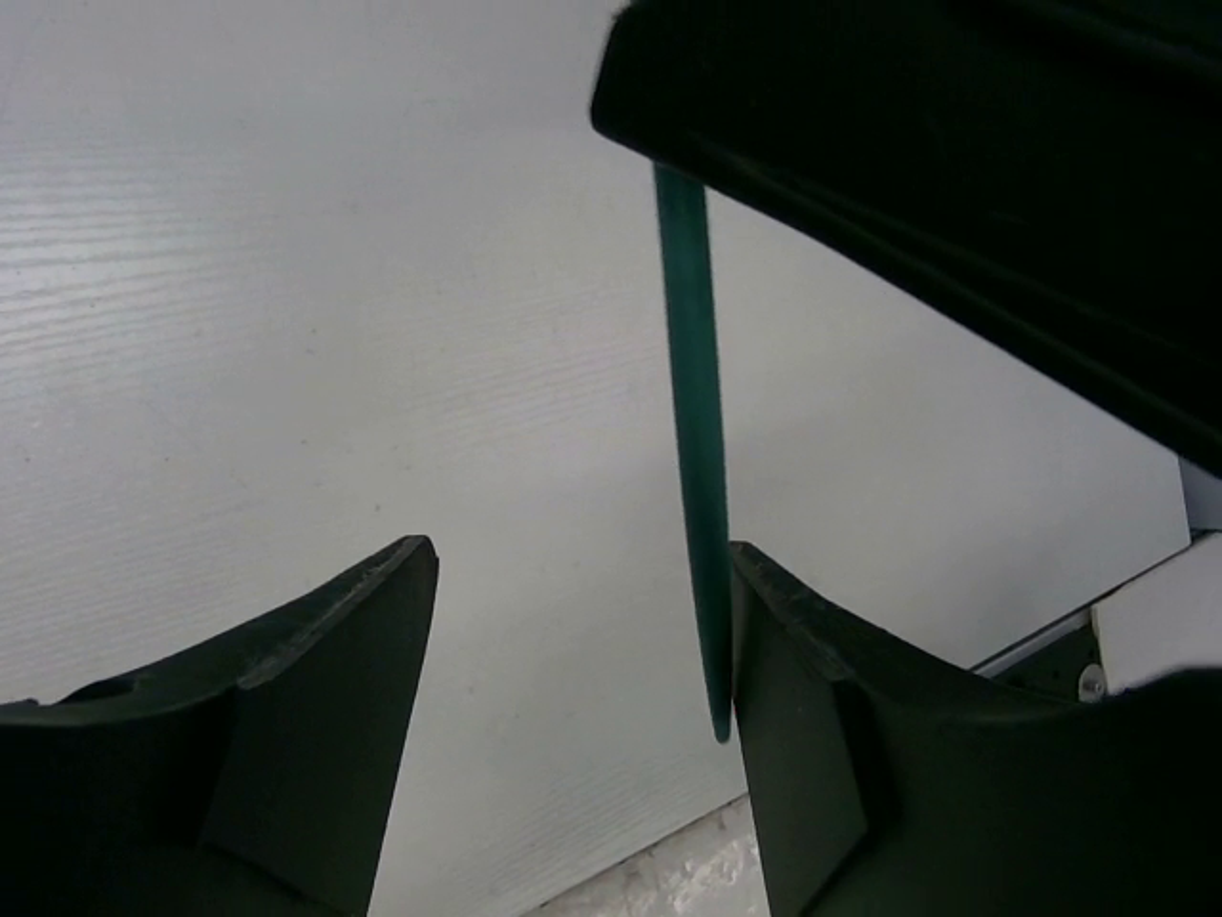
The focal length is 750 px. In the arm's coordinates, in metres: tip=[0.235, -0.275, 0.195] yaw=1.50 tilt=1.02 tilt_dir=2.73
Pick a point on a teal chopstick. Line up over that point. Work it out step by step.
Teal chopstick: at (680, 195)
Where the gripper would land: (576, 554)
Error right in the image ≈ -0.018 m (measured parallel to the ground, though from here the point appears right of the landing spot)
Error up in the image ≈ 0.046 m
Image right, in the arm's axes = (cos(yaw), sin(yaw)) = (cos(1.50), sin(1.50)) = (0.071, 0.997)
Image up, in the arm's axes = (-sin(yaw), cos(yaw)) = (-0.997, 0.071)
Move = error right * image right + error up * image up = -0.018 * (0.071, 0.997) + 0.046 * (-0.997, 0.071) = (-0.047, -0.015) m
Target = tip + move = (0.235, -0.275) + (-0.047, -0.015) = (0.188, -0.290) m
Length of the move = sqrt((-0.047)^2 + (-0.015)^2) = 0.049 m
Lined up to begin with (within 0.02 m)? 0.049 >= 0.02, so no
